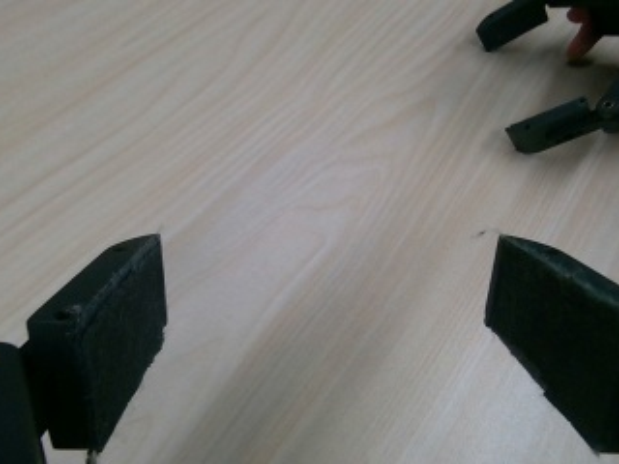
distance camera pixel (53, 283)
A. 27 cm
B. 19 cm
C. 38 cm
D. 54 cm
B
Need to know the nearer one: pixel (45, 142) or pixel (291, 352).
A. pixel (291, 352)
B. pixel (45, 142)
A
Please report the distance between the lens and pixel (109, 89).
A. 25 cm
B. 37 cm
C. 17 cm
D. 12 cm
A
please estimate depth for pixel (223, 178)
A. 11 cm
B. 47 cm
C. 23 cm
C
How far does the camera sit from pixel (304, 414)?
A. 28 cm
B. 44 cm
C. 18 cm
C
